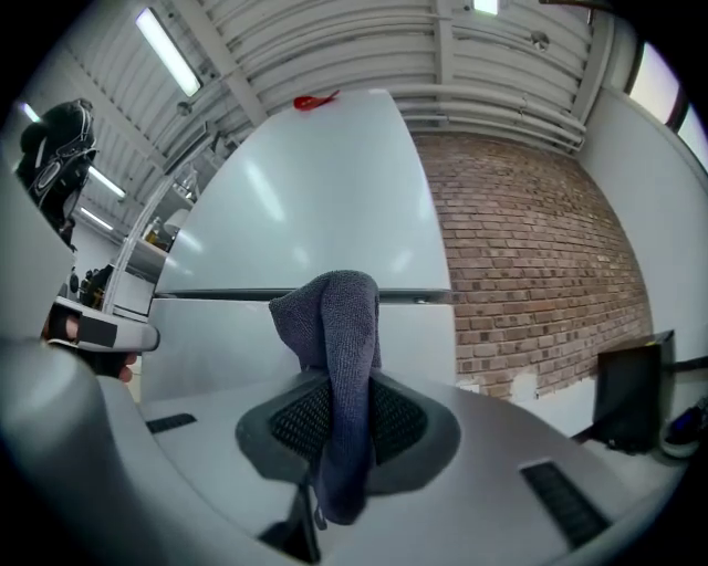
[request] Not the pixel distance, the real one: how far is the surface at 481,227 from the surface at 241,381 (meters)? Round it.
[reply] 1.12
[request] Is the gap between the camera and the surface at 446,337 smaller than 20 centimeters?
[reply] yes
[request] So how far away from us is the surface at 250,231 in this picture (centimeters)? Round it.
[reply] 20
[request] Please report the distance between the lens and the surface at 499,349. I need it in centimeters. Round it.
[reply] 56
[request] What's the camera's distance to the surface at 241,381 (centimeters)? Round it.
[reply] 13
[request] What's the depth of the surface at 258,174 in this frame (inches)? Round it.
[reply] 11
